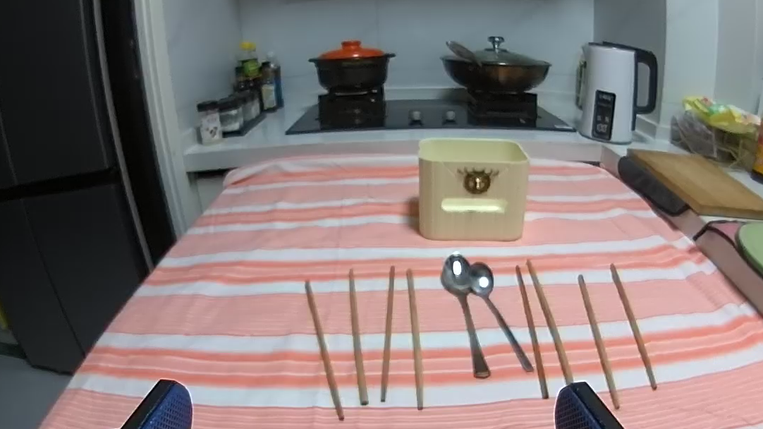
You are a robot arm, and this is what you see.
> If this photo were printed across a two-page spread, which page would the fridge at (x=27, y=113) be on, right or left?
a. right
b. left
b
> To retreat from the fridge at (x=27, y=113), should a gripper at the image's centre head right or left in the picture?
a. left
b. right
b
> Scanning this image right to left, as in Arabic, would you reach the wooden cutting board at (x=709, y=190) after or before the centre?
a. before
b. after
a
